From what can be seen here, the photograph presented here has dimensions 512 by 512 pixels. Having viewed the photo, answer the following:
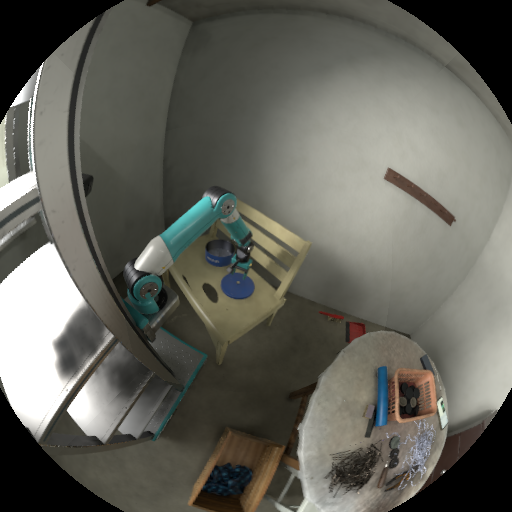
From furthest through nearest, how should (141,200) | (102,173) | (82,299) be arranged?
(141,200)
(102,173)
(82,299)

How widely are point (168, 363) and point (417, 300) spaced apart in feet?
7.075

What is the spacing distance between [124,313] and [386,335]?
36.32 inches

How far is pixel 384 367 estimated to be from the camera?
38.7 cm

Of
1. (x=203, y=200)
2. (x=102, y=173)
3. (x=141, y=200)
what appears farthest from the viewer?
(x=141, y=200)

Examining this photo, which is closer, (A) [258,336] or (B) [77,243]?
(B) [77,243]

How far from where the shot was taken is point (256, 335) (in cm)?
121.7

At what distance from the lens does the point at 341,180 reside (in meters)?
0.980

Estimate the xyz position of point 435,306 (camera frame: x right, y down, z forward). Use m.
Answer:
(1.926, 0.542, 1.081)

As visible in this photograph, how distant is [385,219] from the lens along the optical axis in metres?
0.982

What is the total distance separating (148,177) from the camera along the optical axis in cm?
126.8

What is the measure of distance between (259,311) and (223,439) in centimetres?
72.9

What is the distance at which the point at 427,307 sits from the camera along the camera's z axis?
113.1 centimetres

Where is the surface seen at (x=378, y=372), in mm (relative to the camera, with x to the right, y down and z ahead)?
(418, 397, 391)

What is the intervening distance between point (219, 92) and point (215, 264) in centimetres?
129.6

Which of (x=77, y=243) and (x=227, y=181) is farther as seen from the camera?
(x=227, y=181)

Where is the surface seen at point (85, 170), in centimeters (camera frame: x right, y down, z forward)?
(-115.1, -57.7, 65.5)

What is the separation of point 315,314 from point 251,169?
134.7 cm

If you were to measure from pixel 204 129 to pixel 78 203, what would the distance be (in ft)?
4.314

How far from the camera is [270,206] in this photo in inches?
49.76

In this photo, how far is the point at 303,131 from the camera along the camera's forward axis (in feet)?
2.923

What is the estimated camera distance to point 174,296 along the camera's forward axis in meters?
0.554

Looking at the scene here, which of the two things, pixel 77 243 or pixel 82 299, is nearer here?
pixel 77 243
